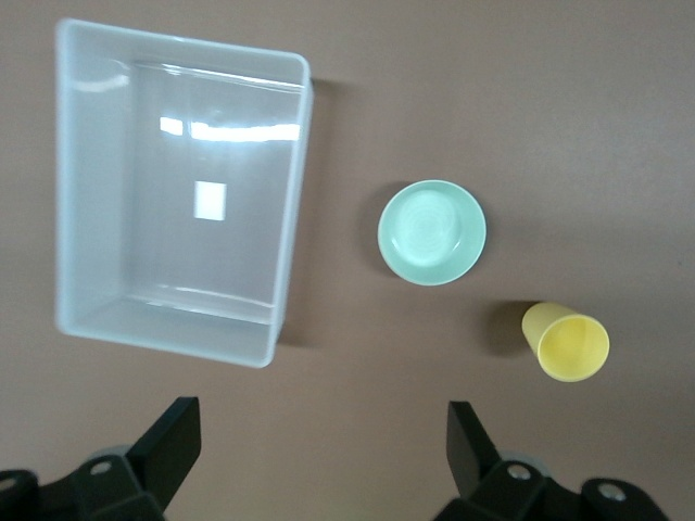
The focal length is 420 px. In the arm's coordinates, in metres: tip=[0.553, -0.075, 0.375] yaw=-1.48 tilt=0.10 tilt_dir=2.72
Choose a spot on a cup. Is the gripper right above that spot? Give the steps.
Cup: pixel (568, 341)
Spot straight below the gripper: (357, 261)
Offset right in the picture ~ 0.256 m
Offset up in the picture ~ -0.097 m
Picture right, in the arm's axes = (cos(yaw), sin(yaw)) = (cos(-1.48), sin(-1.48)) = (0.091, -0.996)
Picture up, in the arm's axes = (-sin(yaw), cos(yaw)) = (0.996, 0.091)
Move = offset right * picture right + offset up * picture up = 0.256 * (0.091, -0.996) + (-0.097) * (0.996, 0.091) = (-0.073, -0.264) m
Target = tip + move = (0.553, -0.075) + (-0.073, -0.264) = (0.480, -0.339) m
Distance to move = sqrt((-0.073)**2 + (-0.264)**2) = 0.274 m
Lined up (within 0.02 m)? 0.274 >= 0.02, so no
